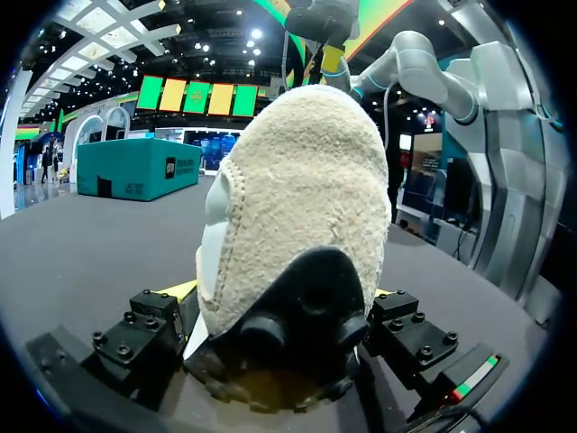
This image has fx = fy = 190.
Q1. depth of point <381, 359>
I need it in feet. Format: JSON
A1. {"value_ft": 0.3}

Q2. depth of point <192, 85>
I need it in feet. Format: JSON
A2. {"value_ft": 15.2}

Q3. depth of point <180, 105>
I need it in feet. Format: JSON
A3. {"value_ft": 15.5}

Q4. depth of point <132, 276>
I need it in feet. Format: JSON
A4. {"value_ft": 0.4}

